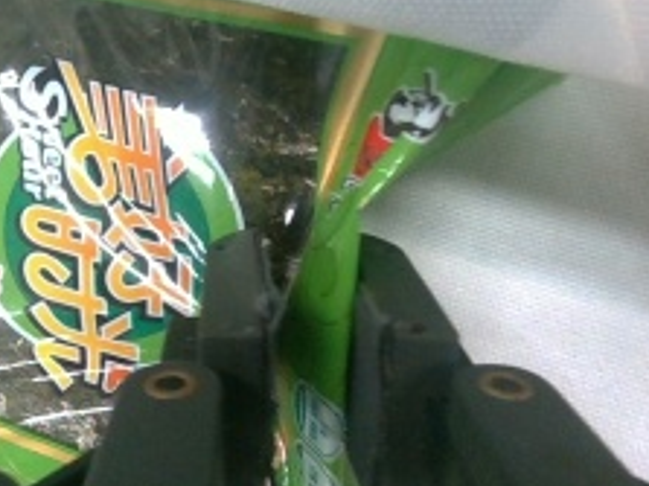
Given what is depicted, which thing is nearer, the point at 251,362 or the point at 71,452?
the point at 251,362

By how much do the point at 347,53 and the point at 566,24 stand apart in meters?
0.030

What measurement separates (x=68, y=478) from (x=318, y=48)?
0.069 m

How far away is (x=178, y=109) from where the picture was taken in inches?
3.99

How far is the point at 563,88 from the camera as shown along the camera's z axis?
0.100m

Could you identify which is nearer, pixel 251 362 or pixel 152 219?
pixel 251 362

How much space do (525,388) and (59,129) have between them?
0.083m

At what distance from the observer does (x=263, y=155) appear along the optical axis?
0.100 meters

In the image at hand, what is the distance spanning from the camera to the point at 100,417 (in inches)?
4.09

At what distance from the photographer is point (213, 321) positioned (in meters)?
0.073

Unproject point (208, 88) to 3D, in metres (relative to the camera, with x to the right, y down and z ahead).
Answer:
(-0.019, -0.025, 0.101)

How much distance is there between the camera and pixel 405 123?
95 millimetres

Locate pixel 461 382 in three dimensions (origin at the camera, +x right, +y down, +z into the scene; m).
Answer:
(0.015, 0.015, 0.072)

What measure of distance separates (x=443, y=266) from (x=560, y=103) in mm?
31

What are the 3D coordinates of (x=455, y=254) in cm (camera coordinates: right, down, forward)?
(2.2, 0.2, 11.1)

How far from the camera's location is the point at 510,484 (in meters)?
0.057

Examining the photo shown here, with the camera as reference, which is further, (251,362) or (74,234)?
(74,234)

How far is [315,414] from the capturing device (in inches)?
3.36

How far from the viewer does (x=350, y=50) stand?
0.315ft

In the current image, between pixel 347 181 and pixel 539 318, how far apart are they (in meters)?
0.044
